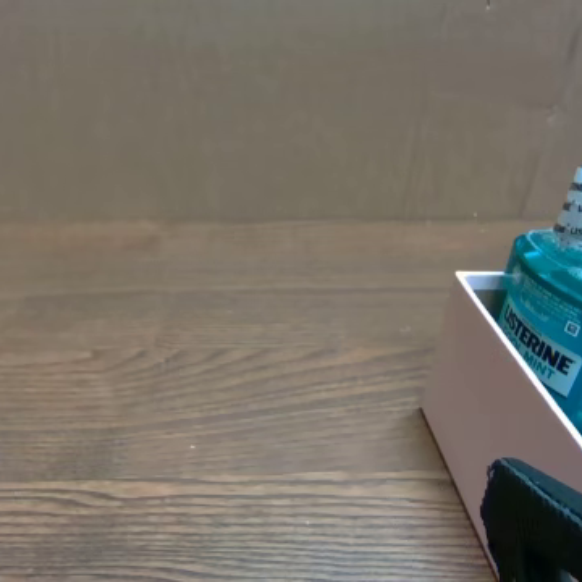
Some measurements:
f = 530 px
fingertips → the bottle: 20.7 centimeters
